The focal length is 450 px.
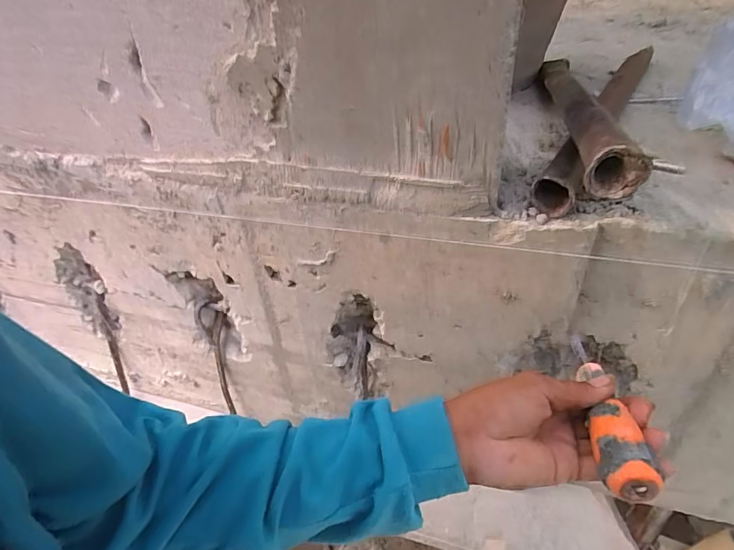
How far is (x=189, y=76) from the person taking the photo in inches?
14.23

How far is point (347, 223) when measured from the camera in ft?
1.282

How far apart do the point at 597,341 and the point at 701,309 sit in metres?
0.083

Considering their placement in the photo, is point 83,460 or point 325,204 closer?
point 83,460

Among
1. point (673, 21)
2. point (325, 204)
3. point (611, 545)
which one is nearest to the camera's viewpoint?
point (325, 204)

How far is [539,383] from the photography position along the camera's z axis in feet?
1.012

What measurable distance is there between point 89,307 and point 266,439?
1.511 feet

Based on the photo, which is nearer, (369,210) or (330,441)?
(330,441)

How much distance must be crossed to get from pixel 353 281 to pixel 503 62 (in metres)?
0.227

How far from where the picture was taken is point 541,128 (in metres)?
0.494

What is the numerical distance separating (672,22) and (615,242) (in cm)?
77.7

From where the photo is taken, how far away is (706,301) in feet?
1.142

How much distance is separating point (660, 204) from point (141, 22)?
42.9 centimetres

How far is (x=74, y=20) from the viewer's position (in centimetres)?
35.9

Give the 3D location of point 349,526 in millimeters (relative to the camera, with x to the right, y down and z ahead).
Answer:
(-12, 171, 304)

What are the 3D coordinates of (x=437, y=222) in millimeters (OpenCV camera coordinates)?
(57, -43, 364)

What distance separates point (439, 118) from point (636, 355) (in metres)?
0.279

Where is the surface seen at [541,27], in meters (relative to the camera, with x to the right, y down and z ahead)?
(0.189, -0.269, 0.487)

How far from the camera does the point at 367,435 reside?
0.308m

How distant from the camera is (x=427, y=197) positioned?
354mm

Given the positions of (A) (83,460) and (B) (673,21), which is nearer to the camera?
(A) (83,460)

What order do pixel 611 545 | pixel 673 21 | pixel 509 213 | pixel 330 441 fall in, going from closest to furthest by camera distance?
pixel 330 441 → pixel 509 213 → pixel 611 545 → pixel 673 21

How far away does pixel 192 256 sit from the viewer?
19.15 inches
